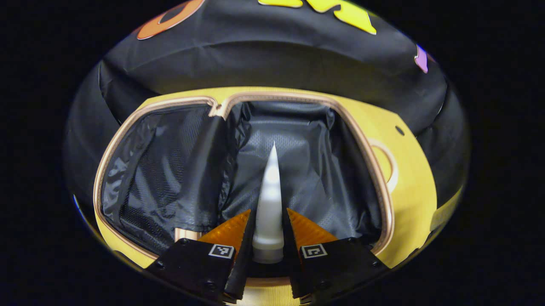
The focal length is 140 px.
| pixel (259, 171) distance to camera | 0.199 m |
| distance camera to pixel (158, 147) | 0.165 m |
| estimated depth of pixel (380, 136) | 0.310 m |
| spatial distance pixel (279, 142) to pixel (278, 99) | 0.090 m |
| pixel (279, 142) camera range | 0.234 m |
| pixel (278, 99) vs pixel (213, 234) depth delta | 0.149 m |
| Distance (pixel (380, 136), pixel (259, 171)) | 0.379 m |
